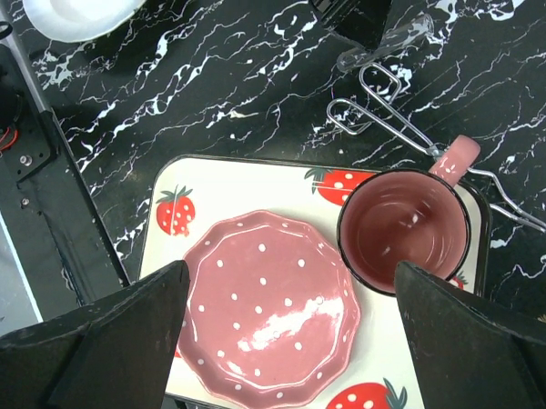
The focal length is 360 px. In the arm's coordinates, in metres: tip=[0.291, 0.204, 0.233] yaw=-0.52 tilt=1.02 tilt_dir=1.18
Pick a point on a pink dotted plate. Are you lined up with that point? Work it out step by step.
Pink dotted plate: at (271, 318)
Spot straight below the gripper: (338, 269)
Offset right in the picture ≈ -0.071 m
Offset up in the picture ≈ -0.049 m
Picture right, in the arm's axes = (cos(yaw), sin(yaw)) = (cos(-0.52), sin(-0.52)) = (0.868, -0.497)
Picture up, in the arm's axes = (-sin(yaw), cos(yaw)) = (0.497, 0.868)
Move = offset right · picture right + offset up · picture up = -0.071 · (0.868, -0.497) + (-0.049) · (0.497, 0.868) = (-0.086, -0.007) m
New position = tip + move = (0.291, 0.204) + (-0.086, -0.007) = (0.205, 0.197) m
Length of the move = √((-0.086)² + (-0.007)²) = 0.086 m
Lined up (within 0.02 m)? 0.086 ≥ 0.02, so no
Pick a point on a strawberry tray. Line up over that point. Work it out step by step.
Strawberry tray: at (211, 191)
Spot straight below the gripper: (338, 269)
Offset right in the picture ≈ -0.142 m
Offset up in the picture ≈ 0.089 m
Picture right, in the arm's axes = (cos(yaw), sin(yaw)) = (cos(-0.52), sin(-0.52)) = (0.868, -0.497)
Picture up, in the arm's axes = (-sin(yaw), cos(yaw)) = (0.497, 0.868)
Move = offset right · picture right + offset up · picture up = -0.142 · (0.868, -0.497) + 0.089 · (0.497, 0.868) = (-0.079, 0.148) m
New position = tip + move = (0.291, 0.204) + (-0.079, 0.148) = (0.212, 0.352) m
Length of the move = √((-0.079)² + 0.148²) = 0.168 m
Already lined up (within 0.02 m)? 0.168 ≥ 0.02, so no
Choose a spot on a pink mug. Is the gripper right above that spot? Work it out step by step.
Pink mug: at (405, 214)
Spot straight below the gripper: (338, 269)
Offset right in the picture ≈ 0.065 m
Offset up in the picture ≈ 0.052 m
Picture right, in the arm's axes = (cos(yaw), sin(yaw)) = (cos(-0.52), sin(-0.52)) = (0.868, -0.497)
Picture up, in the arm's axes = (-sin(yaw), cos(yaw)) = (0.497, 0.868)
Move = offset right · picture right + offset up · picture up = 0.065 · (0.868, -0.497) + 0.052 · (0.497, 0.868) = (0.082, 0.013) m
New position = tip + move = (0.291, 0.204) + (0.082, 0.013) = (0.373, 0.217) m
Length of the move = √(0.082² + 0.013²) = 0.083 m
Lined up (within 0.02 m)? 0.083 ≥ 0.02, so no
